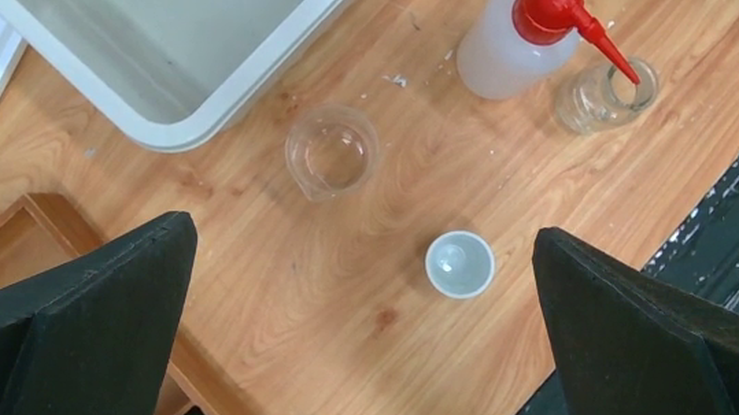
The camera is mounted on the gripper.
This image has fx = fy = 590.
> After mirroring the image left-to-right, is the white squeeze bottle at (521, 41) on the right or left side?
left
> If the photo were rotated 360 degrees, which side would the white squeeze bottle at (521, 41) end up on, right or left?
right
